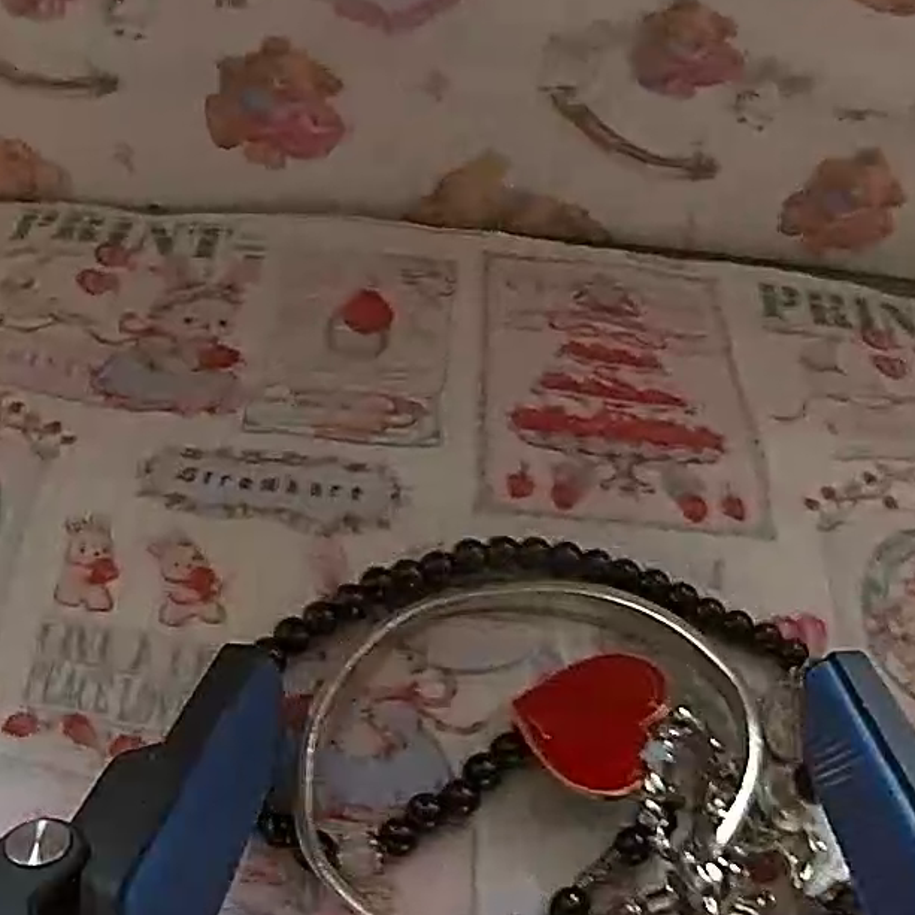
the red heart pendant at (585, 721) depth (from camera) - 12.5 cm
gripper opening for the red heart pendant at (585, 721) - 1.9 cm
